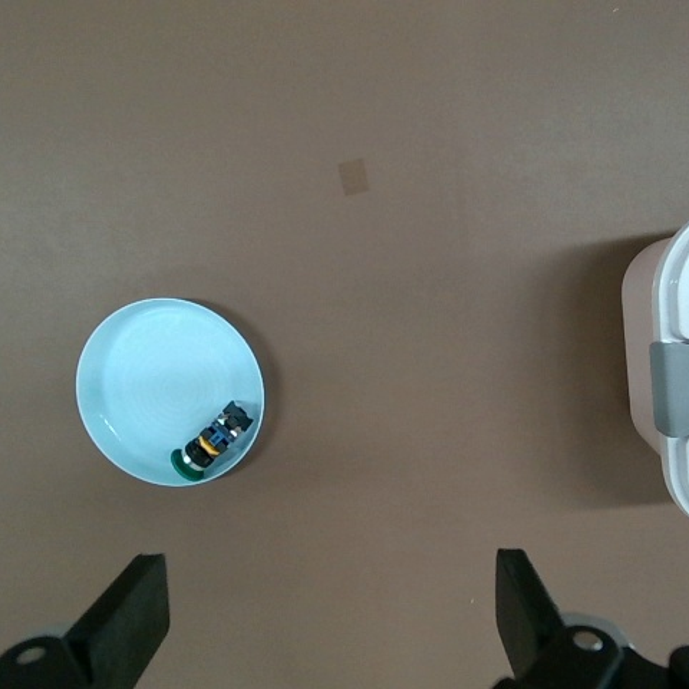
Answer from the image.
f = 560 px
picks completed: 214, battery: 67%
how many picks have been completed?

214 picks

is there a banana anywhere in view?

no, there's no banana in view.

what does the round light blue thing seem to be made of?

it seems to be made of smooth plastic.

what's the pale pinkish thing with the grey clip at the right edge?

it looks like a plastic container with a white lid.

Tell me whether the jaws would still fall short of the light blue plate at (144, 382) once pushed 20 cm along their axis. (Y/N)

Y

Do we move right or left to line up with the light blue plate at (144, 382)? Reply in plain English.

Left for the light blue plate at (144, 382).

